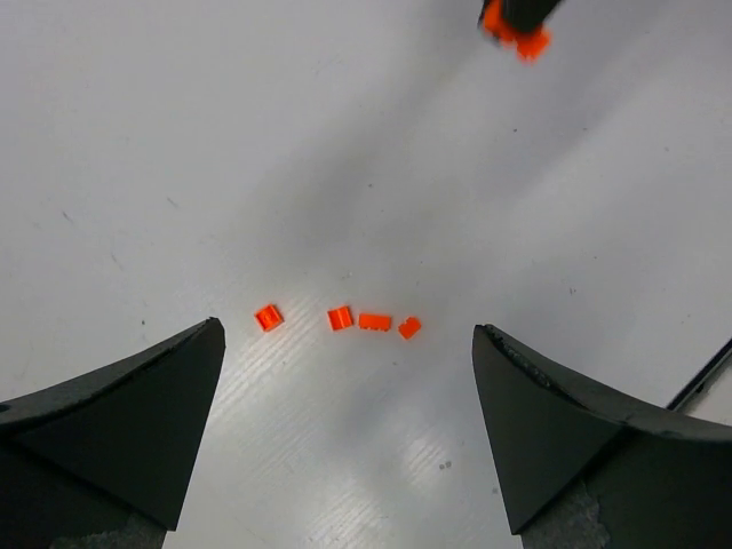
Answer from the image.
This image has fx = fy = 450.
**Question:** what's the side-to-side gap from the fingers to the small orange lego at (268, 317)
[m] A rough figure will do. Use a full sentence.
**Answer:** In the left-right direction, the small orange lego at (268, 317) is displaced from the claw by 0.07 m left.

